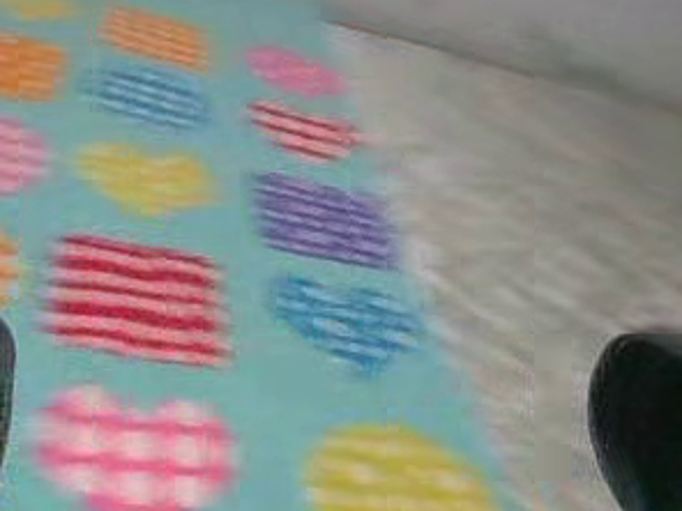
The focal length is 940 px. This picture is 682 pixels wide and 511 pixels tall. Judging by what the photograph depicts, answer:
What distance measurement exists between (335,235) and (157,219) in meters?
0.167

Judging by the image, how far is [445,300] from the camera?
0.831m

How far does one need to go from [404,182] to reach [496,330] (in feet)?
0.769

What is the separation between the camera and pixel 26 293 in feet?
2.109

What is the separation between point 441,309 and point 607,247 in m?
0.292

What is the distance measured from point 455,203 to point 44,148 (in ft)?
1.388

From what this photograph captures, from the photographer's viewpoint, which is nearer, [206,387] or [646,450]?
[646,450]

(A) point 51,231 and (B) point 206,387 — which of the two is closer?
(B) point 206,387

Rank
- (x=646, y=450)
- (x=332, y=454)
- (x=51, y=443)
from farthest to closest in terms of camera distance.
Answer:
(x=332, y=454) → (x=51, y=443) → (x=646, y=450)

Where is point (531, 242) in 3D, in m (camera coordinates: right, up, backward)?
(0.192, 0.012, -0.979)

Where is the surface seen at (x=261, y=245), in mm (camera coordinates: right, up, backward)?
(-69, 8, -800)

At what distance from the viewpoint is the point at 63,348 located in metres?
0.609

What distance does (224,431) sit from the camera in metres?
0.598

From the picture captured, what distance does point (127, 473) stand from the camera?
53.9cm

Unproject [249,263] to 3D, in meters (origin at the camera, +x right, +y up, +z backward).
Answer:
(-0.076, -0.007, -0.770)

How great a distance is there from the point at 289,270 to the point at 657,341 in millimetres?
689

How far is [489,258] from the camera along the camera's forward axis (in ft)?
3.022

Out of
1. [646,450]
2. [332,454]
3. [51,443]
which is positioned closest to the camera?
[646,450]

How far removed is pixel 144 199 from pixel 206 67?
1.024ft

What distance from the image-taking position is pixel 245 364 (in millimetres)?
661

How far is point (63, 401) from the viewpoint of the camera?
1.866ft

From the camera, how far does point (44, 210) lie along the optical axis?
28.81 inches
